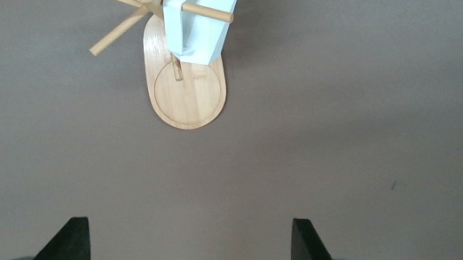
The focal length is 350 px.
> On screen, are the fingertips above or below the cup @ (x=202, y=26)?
Below
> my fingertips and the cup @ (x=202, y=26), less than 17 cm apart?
No
